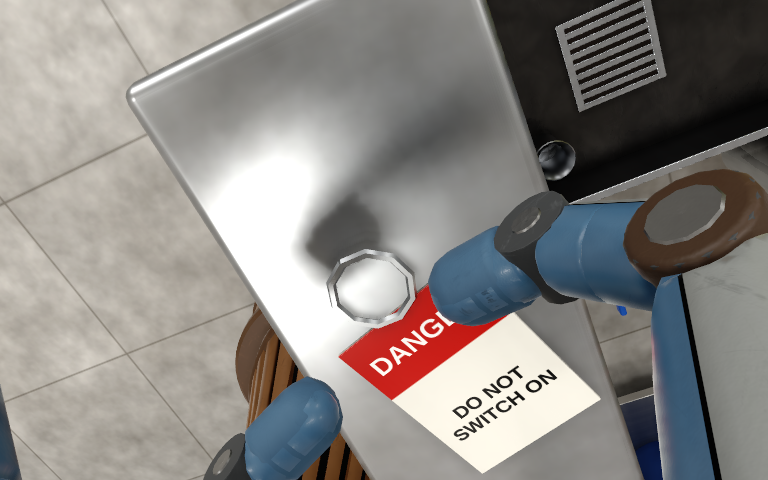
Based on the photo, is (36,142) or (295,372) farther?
(36,142)

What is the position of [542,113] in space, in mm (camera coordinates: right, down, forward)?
(220, -176, 733)

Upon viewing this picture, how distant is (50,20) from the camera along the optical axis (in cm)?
133.4

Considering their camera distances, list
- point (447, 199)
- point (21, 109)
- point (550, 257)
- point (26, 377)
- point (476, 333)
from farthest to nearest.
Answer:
point (26, 377) → point (21, 109) → point (476, 333) → point (447, 199) → point (550, 257)

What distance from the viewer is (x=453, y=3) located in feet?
0.563

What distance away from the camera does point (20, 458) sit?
200.3cm

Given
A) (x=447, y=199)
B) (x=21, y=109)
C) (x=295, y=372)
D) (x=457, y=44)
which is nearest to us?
(x=457, y=44)

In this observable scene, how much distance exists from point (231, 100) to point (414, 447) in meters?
0.180

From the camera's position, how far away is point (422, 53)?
0.178 m

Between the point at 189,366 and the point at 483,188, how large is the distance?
181.4cm

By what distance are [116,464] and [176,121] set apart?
2245 mm

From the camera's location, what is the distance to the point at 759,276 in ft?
0.228

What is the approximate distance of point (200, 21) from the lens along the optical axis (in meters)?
1.333

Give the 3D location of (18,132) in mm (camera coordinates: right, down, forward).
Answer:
(-1012, -298, 1459)

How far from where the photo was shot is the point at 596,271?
0.100 metres

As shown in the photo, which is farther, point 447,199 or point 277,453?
point 447,199

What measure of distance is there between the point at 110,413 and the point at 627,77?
196.7 cm

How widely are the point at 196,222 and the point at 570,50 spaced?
1.208m

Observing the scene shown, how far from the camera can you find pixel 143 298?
1691mm

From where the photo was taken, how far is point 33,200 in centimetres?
154.7

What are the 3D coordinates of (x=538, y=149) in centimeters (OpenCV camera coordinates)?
(20.8, -12.2, 71.0)

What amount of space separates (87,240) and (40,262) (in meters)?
0.182
